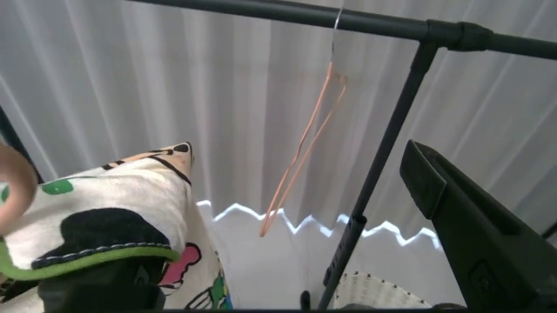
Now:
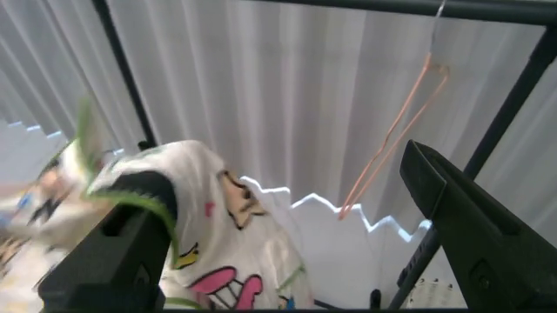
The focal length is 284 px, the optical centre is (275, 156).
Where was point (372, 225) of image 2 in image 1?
[295, 227]
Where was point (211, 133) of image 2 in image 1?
[115, 151]
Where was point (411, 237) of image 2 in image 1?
[331, 232]
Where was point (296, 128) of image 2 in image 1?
[211, 139]
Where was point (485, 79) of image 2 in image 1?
[377, 86]
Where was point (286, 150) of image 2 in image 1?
[203, 163]
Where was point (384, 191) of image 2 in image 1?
[303, 194]
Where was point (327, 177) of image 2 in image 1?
[248, 187]
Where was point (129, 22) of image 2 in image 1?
out of view
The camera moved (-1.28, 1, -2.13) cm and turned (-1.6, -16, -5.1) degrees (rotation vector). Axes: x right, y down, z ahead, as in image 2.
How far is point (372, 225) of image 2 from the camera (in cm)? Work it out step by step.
In image 1: (295, 227)
Lens distortion: small
With the camera's turn undone = (295, 227) rotated by (1.6, 16, 5.1) degrees = (371, 228)
Disparity in y = 228 - 225 = 3 px, too small to triangulate
Depth by eye ≈ 141.5 cm
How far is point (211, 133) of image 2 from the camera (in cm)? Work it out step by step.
In image 1: (115, 151)
Lens distortion: small
With the camera's turn undone = (115, 151) rotated by (1.6, 16, 5.1) degrees = (208, 135)
Disparity in x = 208 - 211 = -3 px, too small to triangulate
Depth by eye ≈ 148.6 cm
